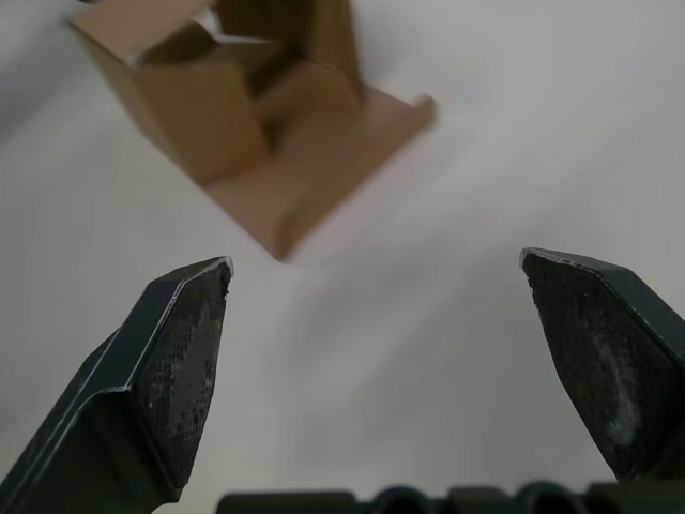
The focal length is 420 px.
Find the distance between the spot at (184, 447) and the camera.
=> Approximately 71 mm.
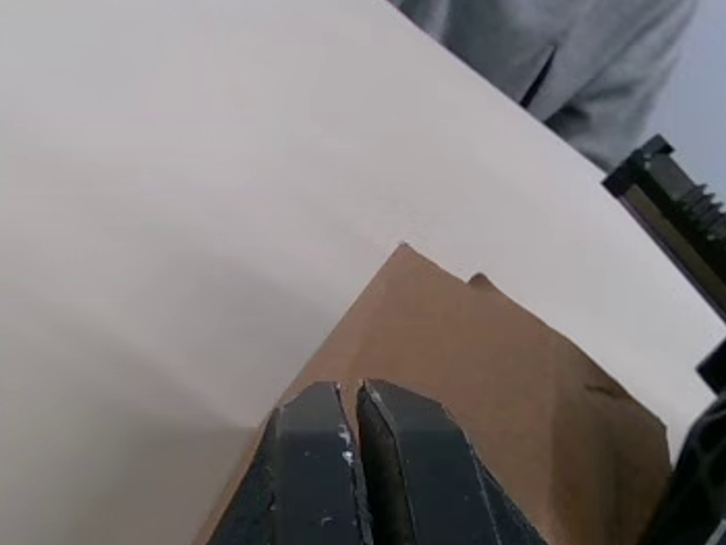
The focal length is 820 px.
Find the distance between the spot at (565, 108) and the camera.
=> Approximately 906 mm.
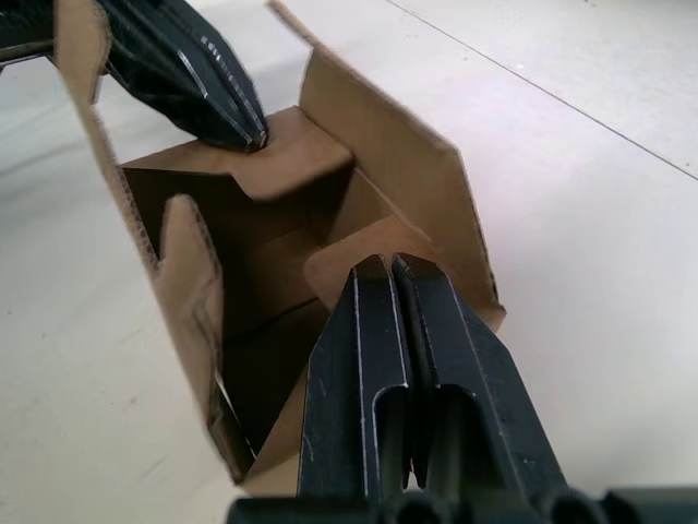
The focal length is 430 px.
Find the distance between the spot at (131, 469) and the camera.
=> Approximately 137 mm.
